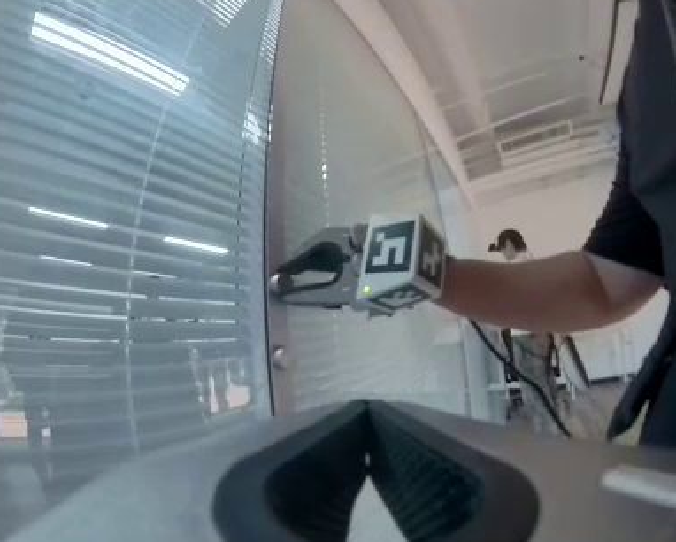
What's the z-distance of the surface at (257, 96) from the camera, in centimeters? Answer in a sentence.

In camera coordinates, the surface at (257, 96) has a depth of 40.8 cm.

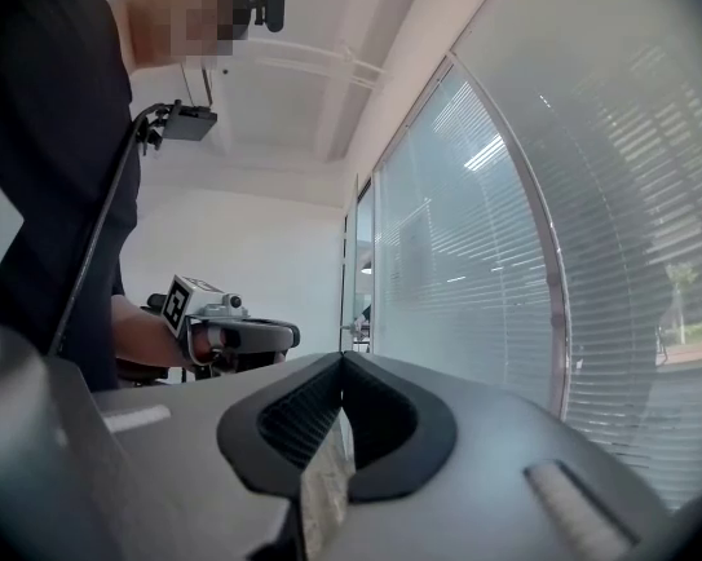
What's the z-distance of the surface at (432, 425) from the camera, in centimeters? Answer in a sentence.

In camera coordinates, the surface at (432, 425) has a depth of 5.0 cm.

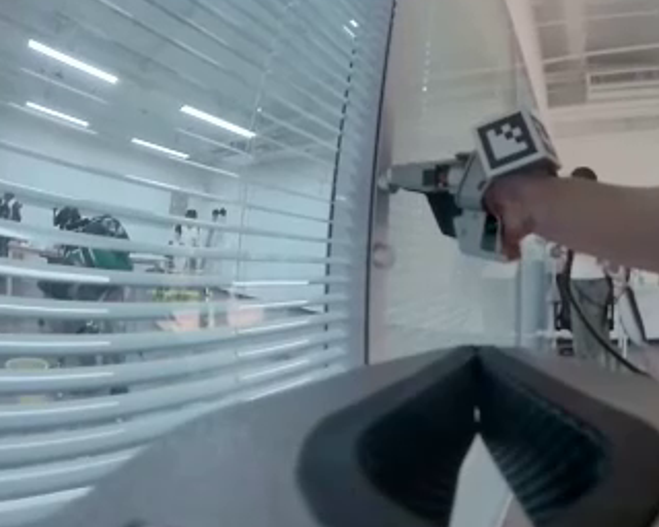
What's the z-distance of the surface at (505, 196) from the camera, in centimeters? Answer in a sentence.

In camera coordinates, the surface at (505, 196) has a depth of 26.3 cm.

